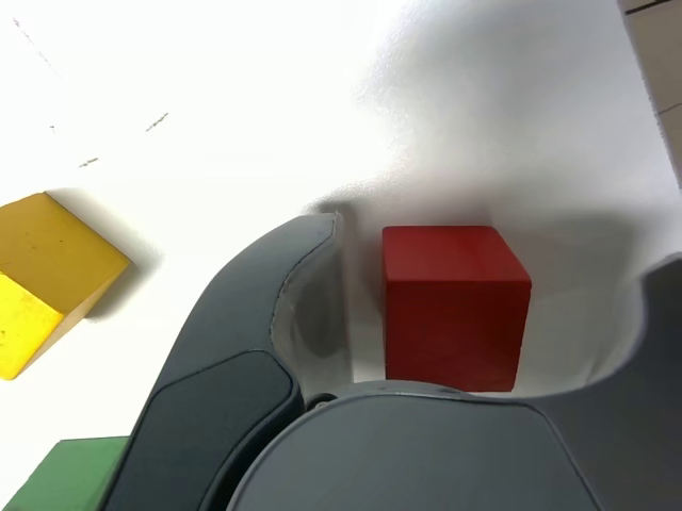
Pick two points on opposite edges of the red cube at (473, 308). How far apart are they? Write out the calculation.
True span ≈ 3.9 cm
Edge pixels: (386, 308), (528, 308)
Apparent span = 528 - 386 = 142 px
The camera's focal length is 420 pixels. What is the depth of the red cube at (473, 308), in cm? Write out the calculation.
Distance from the camera = focal length * true span / apparent span = 420 * 3.9 / 142 = 11.5 cm
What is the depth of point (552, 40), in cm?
12.1
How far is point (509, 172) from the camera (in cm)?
13.9
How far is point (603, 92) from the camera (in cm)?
12.6
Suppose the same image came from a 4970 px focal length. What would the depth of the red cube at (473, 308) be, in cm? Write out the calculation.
Distance from the camera = focal length * true span / apparent span = 4970 * 3.9 / 142 = 136.5 cm
